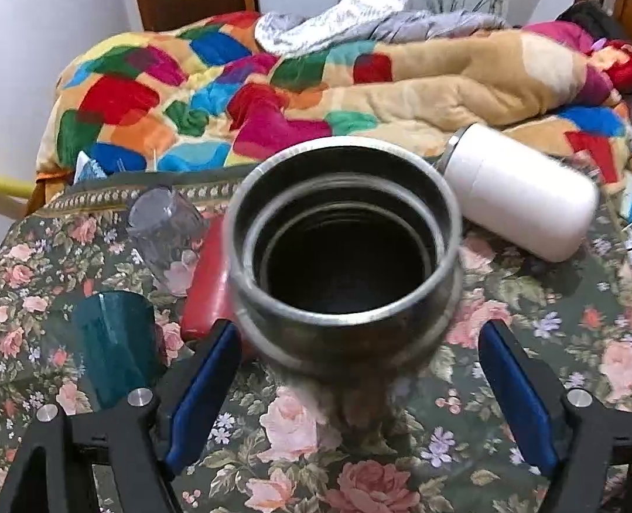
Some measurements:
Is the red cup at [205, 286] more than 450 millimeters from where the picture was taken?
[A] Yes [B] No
[B] No

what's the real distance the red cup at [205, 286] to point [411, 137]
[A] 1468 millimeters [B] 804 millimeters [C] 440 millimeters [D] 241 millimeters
[C] 440 millimeters

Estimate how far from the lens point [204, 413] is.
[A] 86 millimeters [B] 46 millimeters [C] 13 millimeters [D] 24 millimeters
[A] 86 millimeters

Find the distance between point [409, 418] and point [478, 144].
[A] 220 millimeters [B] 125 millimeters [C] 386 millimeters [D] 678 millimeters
[A] 220 millimeters

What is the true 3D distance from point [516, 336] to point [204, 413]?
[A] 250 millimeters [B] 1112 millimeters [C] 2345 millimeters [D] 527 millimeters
[A] 250 millimeters

